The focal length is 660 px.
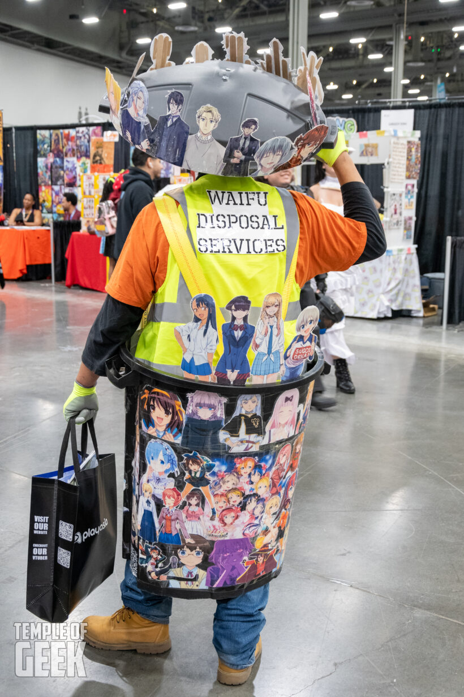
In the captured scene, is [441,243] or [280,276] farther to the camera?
[441,243]

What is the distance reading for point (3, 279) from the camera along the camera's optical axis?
316 inches

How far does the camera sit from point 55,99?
46.3ft

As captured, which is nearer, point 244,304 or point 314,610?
point 244,304

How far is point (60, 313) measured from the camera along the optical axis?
693cm

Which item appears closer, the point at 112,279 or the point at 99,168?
the point at 112,279

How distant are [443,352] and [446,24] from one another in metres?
7.75

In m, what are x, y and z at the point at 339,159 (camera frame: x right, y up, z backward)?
(0.25, 0.45, -1.57)

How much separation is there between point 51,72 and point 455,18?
8067mm

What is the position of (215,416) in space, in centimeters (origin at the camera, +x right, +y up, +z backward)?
(-4, -15, -141)

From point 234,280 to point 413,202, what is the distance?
6.38m

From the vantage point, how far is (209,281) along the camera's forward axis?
1.35 meters

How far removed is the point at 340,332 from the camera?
168 inches

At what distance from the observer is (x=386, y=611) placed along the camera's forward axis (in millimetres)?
2012

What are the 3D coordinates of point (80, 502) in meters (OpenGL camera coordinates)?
(-0.34, -0.35, -1.49)

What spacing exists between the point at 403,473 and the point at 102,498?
6.11ft

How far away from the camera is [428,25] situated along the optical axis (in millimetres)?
10977

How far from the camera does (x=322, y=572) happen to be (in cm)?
222

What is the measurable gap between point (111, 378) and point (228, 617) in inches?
25.8

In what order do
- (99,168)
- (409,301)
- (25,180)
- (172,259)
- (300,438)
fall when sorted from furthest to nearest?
(25,180) → (99,168) → (409,301) → (300,438) → (172,259)

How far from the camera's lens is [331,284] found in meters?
4.15

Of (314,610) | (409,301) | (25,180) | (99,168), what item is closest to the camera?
(314,610)

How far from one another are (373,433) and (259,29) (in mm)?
8975
